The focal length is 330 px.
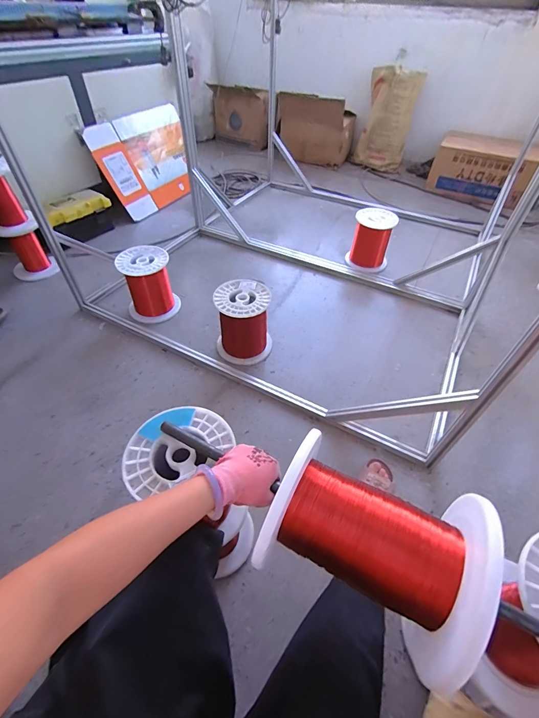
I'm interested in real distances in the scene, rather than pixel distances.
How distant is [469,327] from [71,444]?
1.389 m

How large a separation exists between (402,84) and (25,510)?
290.9cm

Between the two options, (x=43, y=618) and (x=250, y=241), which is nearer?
(x=43, y=618)

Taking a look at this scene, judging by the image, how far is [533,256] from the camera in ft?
6.297

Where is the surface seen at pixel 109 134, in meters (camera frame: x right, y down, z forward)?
(-0.857, -1.202, 1.783)

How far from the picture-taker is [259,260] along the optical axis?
1.678 metres

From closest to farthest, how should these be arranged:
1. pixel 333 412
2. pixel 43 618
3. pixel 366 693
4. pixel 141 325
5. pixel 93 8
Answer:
pixel 43 618, pixel 366 693, pixel 333 412, pixel 141 325, pixel 93 8

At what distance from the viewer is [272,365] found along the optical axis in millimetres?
1216

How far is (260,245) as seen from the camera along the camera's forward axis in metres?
1.761

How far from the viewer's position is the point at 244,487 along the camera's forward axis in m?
0.438

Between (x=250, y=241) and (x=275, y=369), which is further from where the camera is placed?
(x=250, y=241)

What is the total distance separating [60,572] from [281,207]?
6.865 ft

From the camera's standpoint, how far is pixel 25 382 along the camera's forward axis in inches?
44.95

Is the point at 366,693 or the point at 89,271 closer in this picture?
the point at 366,693

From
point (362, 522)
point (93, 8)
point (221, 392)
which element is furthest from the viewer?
point (93, 8)

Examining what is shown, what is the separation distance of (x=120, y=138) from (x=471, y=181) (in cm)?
214.8

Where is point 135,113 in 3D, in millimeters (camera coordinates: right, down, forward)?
(-750, -1378, 1870)

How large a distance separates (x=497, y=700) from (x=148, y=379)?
1106mm

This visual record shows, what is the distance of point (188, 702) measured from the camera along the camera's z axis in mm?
420

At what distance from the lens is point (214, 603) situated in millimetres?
505

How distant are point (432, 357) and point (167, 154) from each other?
1.933 metres

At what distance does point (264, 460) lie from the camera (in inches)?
18.49

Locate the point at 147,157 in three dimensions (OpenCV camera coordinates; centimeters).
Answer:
(-72.5, -119.5, 197.5)
